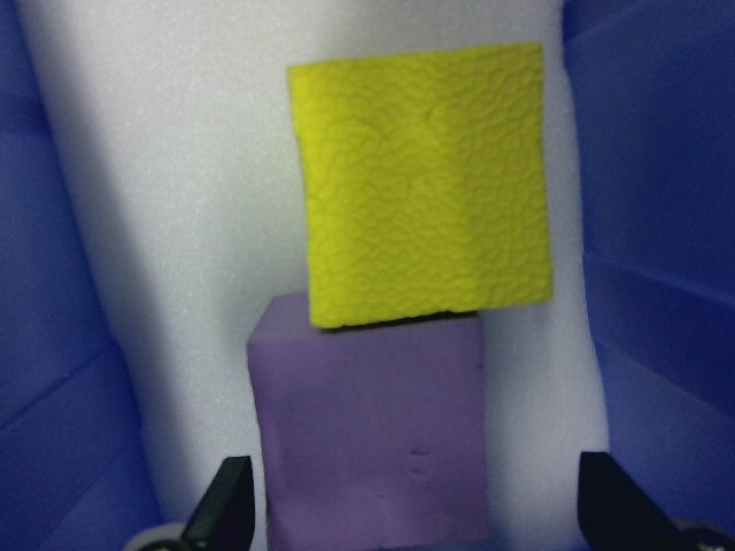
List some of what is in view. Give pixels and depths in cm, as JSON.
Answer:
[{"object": "purple block", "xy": [369, 425], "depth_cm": 13.3}, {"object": "yellow block", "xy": [425, 191], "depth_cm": 12.4}]

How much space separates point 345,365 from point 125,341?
101mm

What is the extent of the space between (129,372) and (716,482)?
7.40 inches

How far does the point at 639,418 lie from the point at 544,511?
0.198 feet

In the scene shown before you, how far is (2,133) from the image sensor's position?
0.494 ft

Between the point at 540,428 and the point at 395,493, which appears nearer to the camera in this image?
the point at 395,493

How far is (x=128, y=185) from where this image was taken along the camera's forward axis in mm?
179

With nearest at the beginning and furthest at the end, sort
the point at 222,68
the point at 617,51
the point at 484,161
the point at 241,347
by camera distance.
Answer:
the point at 484,161, the point at 617,51, the point at 222,68, the point at 241,347

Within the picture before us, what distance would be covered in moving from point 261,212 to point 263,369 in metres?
0.07

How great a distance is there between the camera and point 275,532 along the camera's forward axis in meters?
0.14

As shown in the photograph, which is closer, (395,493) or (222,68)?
(395,493)

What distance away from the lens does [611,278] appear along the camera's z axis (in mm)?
175

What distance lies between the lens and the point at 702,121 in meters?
0.12

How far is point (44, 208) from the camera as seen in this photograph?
0.16 m

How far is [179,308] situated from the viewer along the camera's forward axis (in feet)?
0.62

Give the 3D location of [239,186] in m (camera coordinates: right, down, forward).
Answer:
(-0.046, -0.031, 0.182)

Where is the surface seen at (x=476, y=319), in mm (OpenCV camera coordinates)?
(25, 11, 130)

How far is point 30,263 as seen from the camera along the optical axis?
0.501 ft
